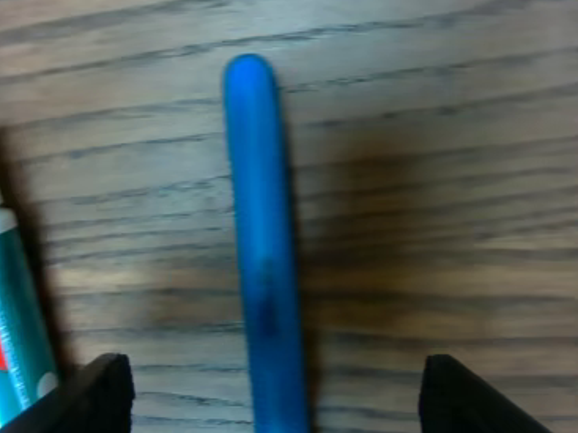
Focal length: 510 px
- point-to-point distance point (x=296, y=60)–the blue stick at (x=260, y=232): 3.6cm
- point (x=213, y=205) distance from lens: 10.8cm
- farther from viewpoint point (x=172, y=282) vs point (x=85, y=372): point (x=172, y=282)
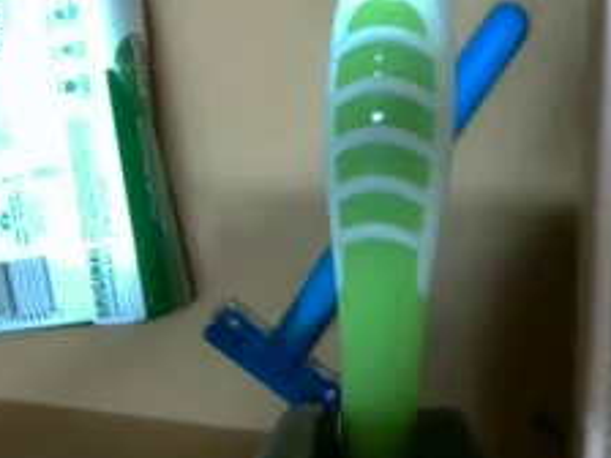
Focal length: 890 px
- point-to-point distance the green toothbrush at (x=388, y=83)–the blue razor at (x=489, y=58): 13.3cm
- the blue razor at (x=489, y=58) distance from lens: 21.1cm
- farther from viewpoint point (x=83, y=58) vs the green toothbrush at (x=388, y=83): point (x=83, y=58)
